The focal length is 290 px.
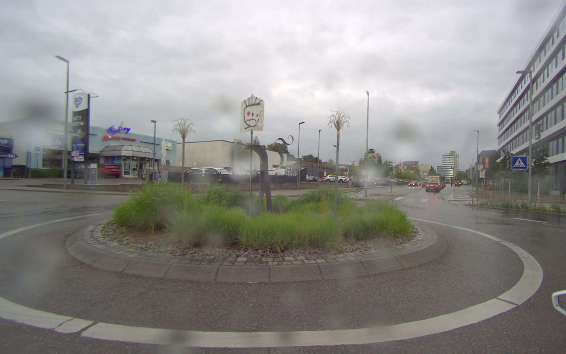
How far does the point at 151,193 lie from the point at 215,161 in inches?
1722

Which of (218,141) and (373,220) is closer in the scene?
(373,220)

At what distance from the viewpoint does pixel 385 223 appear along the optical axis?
20.9 ft

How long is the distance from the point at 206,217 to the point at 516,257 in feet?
67.4

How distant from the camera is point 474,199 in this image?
19.2 m

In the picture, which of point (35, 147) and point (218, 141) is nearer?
point (35, 147)

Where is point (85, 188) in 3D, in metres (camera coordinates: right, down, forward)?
(-13.30, 0.62, 19.28)

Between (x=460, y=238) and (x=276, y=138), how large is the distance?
6.21 metres

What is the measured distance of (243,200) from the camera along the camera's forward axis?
10008 mm

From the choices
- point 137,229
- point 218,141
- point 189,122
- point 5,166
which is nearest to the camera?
point 137,229

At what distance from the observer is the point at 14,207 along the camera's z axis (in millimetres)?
10963

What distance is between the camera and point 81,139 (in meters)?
20.7

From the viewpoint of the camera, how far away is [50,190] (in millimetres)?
16913

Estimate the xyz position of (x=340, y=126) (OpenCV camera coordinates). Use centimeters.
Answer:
(141, -127, 734)

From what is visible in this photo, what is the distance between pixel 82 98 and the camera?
2072 cm

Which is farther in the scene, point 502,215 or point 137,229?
point 502,215

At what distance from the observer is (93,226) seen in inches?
280

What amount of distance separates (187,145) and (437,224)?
1961 inches

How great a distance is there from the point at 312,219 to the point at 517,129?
81.9 metres

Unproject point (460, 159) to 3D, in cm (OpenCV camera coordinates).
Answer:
(1180, -127, 1954)

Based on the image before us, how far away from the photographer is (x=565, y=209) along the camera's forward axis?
49.3 feet

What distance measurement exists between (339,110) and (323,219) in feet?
9.46

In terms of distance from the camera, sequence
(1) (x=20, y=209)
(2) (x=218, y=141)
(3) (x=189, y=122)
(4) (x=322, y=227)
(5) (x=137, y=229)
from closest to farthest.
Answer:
(4) (x=322, y=227), (5) (x=137, y=229), (3) (x=189, y=122), (1) (x=20, y=209), (2) (x=218, y=141)
